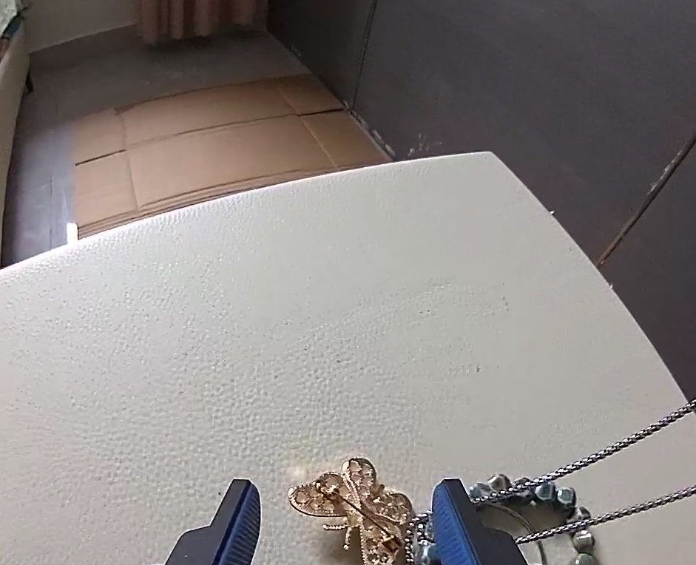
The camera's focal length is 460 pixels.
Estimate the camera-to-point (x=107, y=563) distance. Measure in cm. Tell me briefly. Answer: Depth: 10.6 cm.
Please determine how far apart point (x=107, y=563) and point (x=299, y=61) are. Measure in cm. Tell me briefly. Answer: About 143.1 cm.
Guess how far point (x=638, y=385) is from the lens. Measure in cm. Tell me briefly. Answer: I'd say 17.7 cm.
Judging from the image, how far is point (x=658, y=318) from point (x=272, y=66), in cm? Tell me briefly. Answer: I'd say 121.0 cm.
